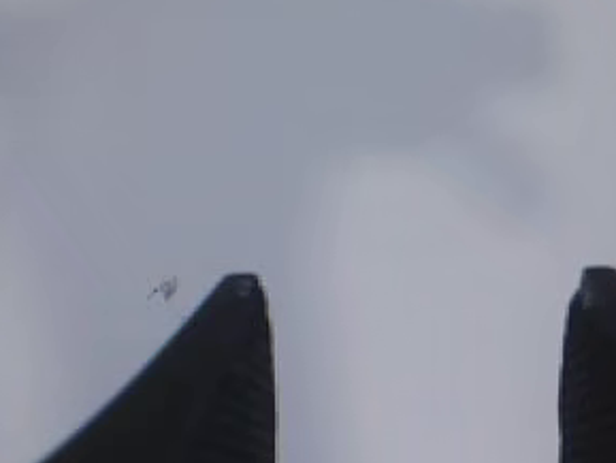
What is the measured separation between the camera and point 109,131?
1.008ft

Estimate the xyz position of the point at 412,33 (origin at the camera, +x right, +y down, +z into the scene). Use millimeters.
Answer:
(30, -58, 303)

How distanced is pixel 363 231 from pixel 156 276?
59mm

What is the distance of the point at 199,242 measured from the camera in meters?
0.31

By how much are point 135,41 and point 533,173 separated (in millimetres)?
122

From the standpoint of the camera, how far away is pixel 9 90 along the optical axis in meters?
0.31

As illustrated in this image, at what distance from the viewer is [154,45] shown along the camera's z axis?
1.006 ft

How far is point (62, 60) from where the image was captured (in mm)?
308

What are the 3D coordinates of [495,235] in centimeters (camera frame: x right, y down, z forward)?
(5.4, 0.2, 30.3)

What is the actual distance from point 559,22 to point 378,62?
2.20 inches

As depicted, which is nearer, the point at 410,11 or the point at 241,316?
the point at 241,316

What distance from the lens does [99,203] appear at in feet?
1.01

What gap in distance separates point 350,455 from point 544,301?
6.9cm

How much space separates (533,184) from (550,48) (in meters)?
0.04

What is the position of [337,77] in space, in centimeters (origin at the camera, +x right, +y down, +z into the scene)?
(0.8, -4.5, 30.4)

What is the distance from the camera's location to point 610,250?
11.89 inches

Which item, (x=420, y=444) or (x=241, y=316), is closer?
(x=241, y=316)

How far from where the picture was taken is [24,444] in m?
0.31

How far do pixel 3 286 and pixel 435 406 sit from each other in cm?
12.5

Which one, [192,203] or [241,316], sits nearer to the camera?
[241,316]

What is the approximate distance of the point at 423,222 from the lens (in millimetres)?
304
